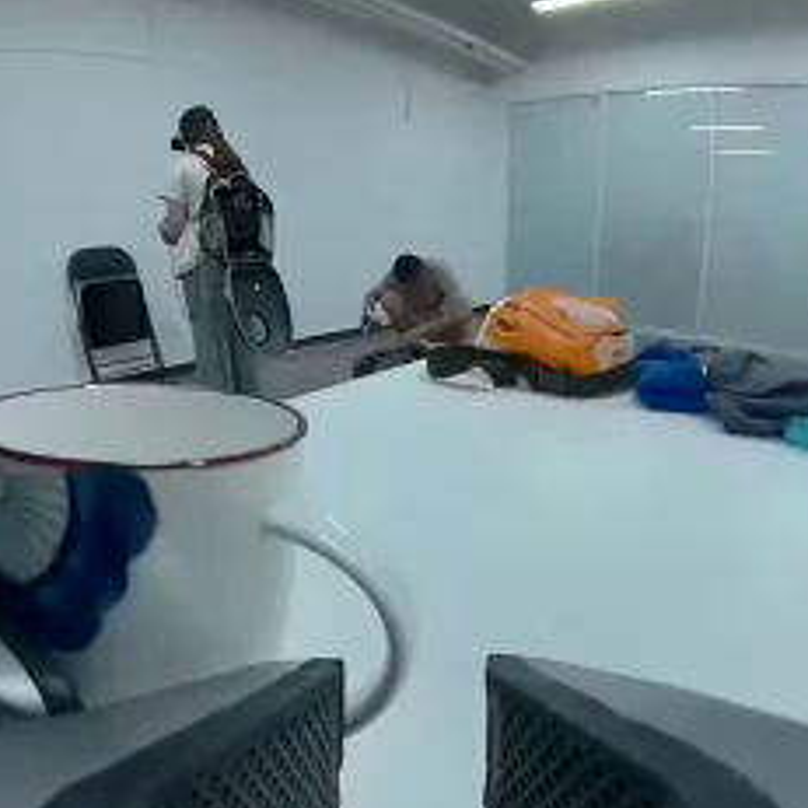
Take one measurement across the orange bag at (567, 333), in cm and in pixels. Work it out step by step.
Physical size ≈ 16.1 cm
Opposite edges: (486, 320), (631, 344)
Size in the image = √((631 - 486)² + (344 - 320)²) = 147 px
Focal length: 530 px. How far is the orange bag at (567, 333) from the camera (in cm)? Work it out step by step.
Depth = focal length · physical size / size in the image = 530 · 16.1 / 147 = 58.0 cm
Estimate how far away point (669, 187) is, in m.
4.41
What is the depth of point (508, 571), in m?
0.27
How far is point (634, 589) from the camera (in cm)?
25.4
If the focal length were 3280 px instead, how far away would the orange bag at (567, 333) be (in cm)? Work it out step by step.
Depth = focal length · physical size / size in the image = 3280 · 16.1 / 147 = 359.2 cm
